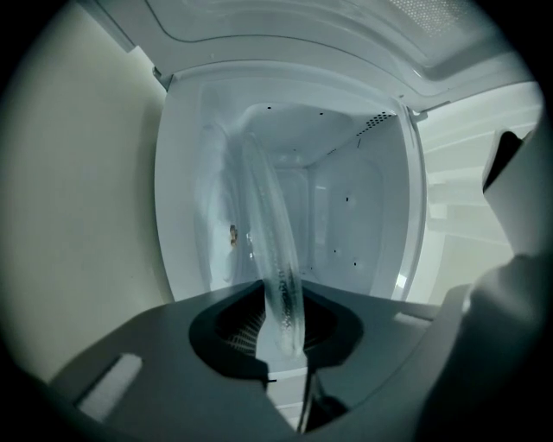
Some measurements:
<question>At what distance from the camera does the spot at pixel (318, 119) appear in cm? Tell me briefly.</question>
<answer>Looks like 13.8 centimetres.</answer>
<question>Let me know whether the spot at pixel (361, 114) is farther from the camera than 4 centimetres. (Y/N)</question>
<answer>Y</answer>
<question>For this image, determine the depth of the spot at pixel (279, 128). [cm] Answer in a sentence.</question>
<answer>That's 16.6 centimetres.</answer>
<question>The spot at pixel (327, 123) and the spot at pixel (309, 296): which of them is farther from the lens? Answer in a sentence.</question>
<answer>That would be the spot at pixel (327, 123).</answer>
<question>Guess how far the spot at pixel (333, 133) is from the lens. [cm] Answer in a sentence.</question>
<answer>It's about 15.8 centimetres away.</answer>
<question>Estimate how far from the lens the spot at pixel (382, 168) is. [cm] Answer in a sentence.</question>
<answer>It's about 11.7 centimetres away.</answer>
